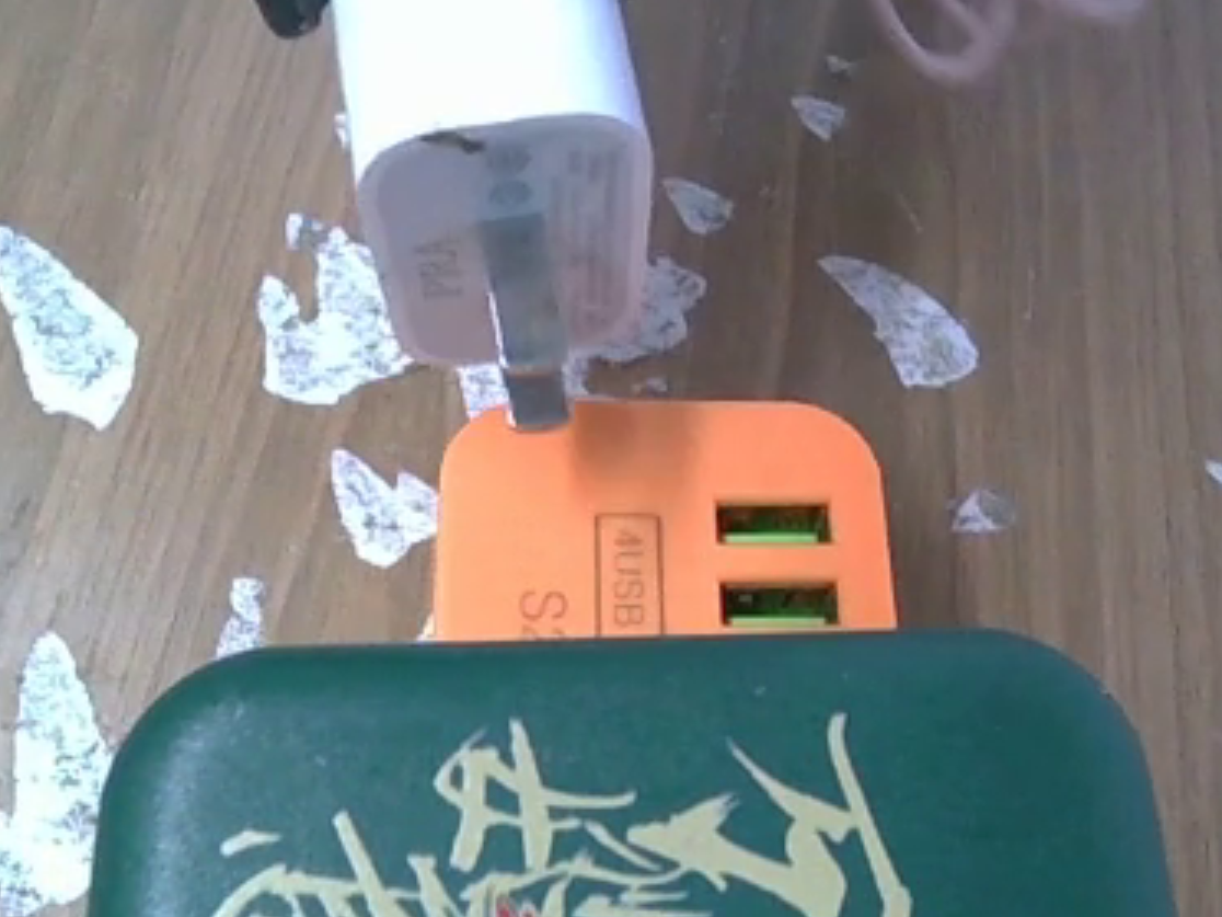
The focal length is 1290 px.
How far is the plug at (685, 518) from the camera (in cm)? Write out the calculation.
Physical span ≈ 4.8 cm
Endpoints: (440, 522), (883, 515)
Span in pixels = √((883 - 440)² + (522 - 515)²) = 443 px
Depth = focal length · physical span / span in pixels = 1290 · 4.8 / 443 = 14.0 cm
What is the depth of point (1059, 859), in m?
0.064
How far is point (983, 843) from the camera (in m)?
0.064
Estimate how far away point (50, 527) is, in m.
0.166
